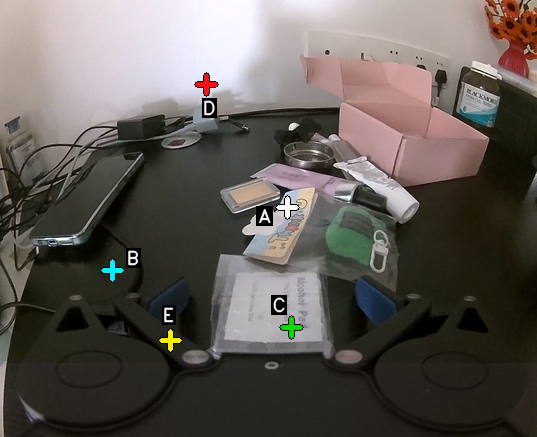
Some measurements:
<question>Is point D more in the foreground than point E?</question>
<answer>No</answer>
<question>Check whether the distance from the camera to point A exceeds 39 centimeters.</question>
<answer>No</answer>
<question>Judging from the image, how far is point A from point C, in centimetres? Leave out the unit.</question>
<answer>10.3</answer>
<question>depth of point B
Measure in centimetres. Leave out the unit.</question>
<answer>16.4</answer>
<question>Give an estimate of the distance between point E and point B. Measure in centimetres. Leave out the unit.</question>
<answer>13.0</answer>
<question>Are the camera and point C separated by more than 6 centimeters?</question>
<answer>Yes</answer>
